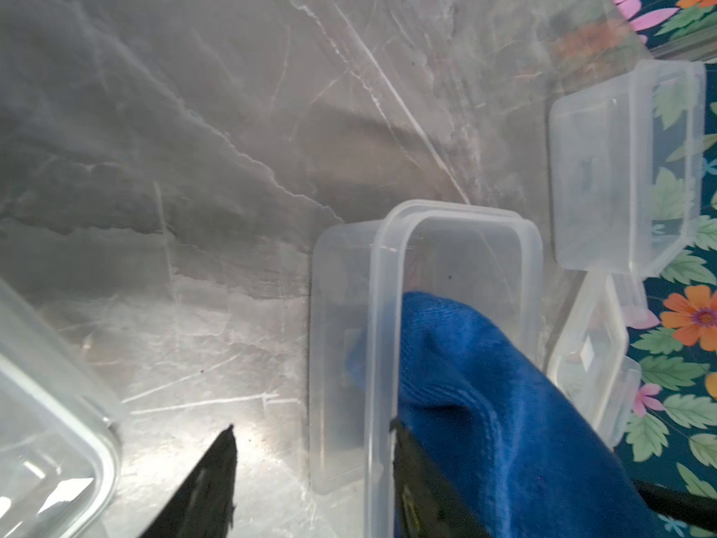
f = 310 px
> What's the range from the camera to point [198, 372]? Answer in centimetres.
14.0 cm
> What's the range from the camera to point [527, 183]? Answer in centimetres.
31.5 cm
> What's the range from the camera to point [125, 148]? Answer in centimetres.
11.8 cm
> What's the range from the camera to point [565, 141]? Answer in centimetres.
31.9 cm
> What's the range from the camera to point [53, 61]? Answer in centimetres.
10.2 cm
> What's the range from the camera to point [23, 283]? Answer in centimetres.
10.0 cm
